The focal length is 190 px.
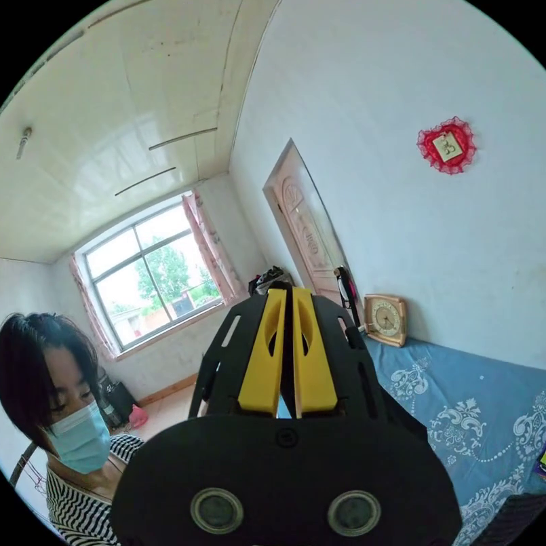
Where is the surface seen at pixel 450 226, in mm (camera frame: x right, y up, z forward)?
(810, 244, 633)

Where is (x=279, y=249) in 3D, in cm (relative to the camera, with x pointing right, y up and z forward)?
(9.3, 34.0, 271.2)

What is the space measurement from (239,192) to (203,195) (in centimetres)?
71.5

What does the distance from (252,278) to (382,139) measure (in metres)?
2.96

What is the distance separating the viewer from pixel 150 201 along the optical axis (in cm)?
319.2

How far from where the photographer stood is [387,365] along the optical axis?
94.2cm

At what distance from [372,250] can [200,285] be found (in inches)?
124.75

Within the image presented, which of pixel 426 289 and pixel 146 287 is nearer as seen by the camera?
pixel 426 289

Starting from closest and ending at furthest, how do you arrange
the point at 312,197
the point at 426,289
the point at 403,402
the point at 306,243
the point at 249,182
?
the point at 403,402, the point at 426,289, the point at 312,197, the point at 306,243, the point at 249,182

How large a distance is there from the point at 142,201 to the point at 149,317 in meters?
2.19

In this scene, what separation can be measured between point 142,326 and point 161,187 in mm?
2620

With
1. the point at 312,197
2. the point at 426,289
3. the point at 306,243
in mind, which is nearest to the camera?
the point at 426,289

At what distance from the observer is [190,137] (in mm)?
2157

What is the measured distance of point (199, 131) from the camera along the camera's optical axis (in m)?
2.14

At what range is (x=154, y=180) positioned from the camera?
268.0 cm

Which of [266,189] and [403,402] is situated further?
[266,189]

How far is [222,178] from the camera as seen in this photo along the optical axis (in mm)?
3538

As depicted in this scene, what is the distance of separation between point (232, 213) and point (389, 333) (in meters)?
3.27

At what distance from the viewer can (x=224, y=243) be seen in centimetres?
342.9

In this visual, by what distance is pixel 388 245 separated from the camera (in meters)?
1.04

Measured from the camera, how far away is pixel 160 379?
2.82m

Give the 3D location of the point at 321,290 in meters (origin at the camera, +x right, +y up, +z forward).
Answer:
(0.588, -0.210, 2.273)
